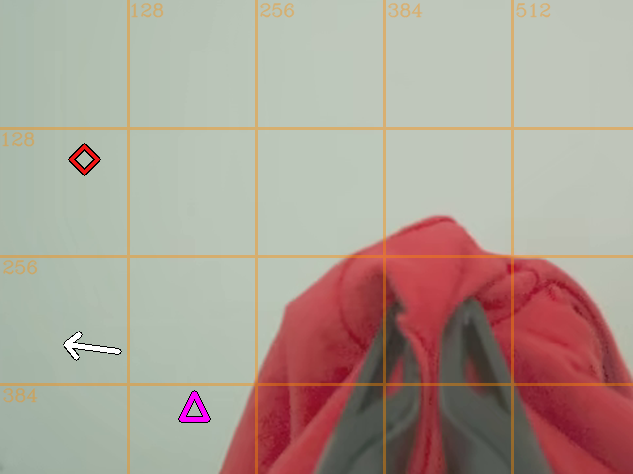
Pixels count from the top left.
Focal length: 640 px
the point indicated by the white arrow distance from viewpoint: 61.3cm
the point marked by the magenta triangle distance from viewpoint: 56.6cm
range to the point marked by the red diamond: 53.5cm
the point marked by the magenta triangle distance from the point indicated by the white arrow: 13.8cm
